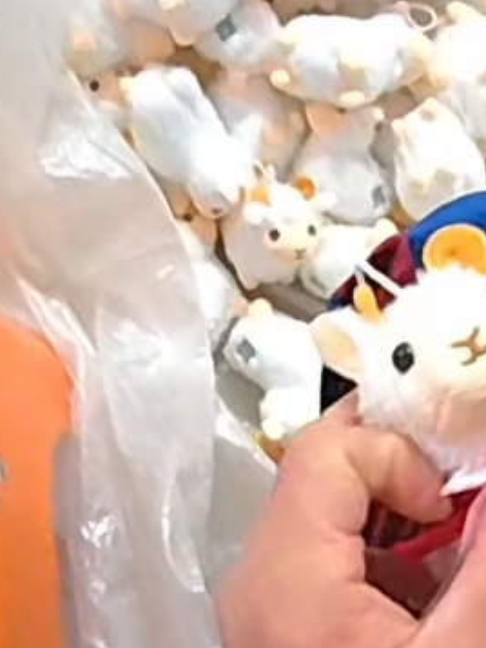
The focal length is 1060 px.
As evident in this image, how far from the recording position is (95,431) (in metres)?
0.703

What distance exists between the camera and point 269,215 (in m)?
0.783

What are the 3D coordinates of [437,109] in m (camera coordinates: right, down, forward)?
(0.150, -0.164, 0.806)

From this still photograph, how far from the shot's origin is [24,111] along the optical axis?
688 mm

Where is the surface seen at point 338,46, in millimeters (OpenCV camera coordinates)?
(70, -203, 777)

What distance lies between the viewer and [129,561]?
68.4 cm

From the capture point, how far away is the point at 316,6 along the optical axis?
86.8cm

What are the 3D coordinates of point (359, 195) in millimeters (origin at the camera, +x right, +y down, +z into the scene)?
(94, -102, 843)

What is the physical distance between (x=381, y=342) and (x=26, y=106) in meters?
0.464

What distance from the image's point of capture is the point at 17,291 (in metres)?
0.762

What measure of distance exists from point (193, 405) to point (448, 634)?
0.457 meters

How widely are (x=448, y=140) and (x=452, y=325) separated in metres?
0.561

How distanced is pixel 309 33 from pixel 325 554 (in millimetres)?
585

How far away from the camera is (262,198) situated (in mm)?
782

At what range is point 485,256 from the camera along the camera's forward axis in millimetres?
287

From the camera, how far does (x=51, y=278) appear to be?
751 millimetres
